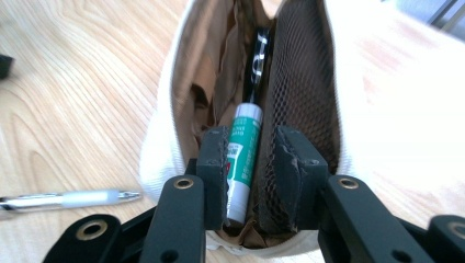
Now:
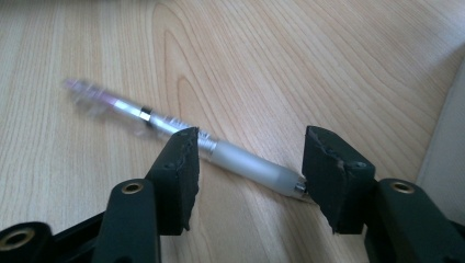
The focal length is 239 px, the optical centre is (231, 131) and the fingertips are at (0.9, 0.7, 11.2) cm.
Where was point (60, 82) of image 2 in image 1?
out of view
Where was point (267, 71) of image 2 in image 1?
[100, 127]
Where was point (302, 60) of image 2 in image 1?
[126, 111]
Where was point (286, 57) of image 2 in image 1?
[114, 111]
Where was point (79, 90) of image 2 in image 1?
out of view
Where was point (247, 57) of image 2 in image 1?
[84, 119]
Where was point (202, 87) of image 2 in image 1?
[51, 155]
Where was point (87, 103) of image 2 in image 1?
out of view
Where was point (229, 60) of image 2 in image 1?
[70, 126]
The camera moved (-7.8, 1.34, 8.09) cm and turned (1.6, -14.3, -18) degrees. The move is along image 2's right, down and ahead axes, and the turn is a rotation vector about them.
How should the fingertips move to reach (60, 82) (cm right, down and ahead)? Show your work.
In image 1: out of view, so can't triangulate
Estimated depth: about 14.4 cm
Right of the camera = (x - centre x) * depth / focal length = (60 - 231) * 14.4 / 239 = -10.3 cm
Down from the camera = (y - centre y) * depth / focal length = (82 - 131) * 14.4 / 239 = -3.0 cm
Offset = (right, down, depth) - fingertips = (-10.3, -3.0, 14.4) - (0.9, 0.7, 11.2) = (-11.2, -3.7, 3.2) cm
Between the fingers? no
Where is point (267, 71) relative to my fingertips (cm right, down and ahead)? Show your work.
In image 1: (100, 127)
Lens distortion: small
With the camera's turn undone = (100, 127) rotated by (-1.6, 14.3, 18) degrees = (175, 106)
Shift in x = 175 - 267 = -92 px
Pixels from centre = 175 - 231 = -56 px
Depth = (focal length * move right - pixels from centre * move ahead) / shift = (239 * (-7.8) - (-56) * 8.09) / (-92) = (-1864.2 - (-453.04)) / (-92) = -1411.16 / (-92) = 15.3 cm
Right of the camera = (x - centre x) * depth / focal length = (267 - 231) * 15.3 / 239 = 2.3 cm
Down from the camera = (y - centre y) * depth / focal length = (71 - 131) * 15.3 / 239 = -3.8 cm
Offset = (right, down, depth) - fingertips = (2.3, -3.8, 15.3) - (0.9, 0.7, 11.2) = (1.4, -4.5, 4.1) cm
Between the fingers? no
